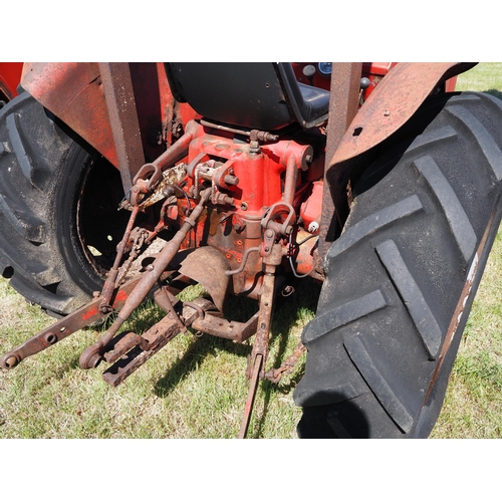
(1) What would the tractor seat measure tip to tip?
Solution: about 45 centimetres
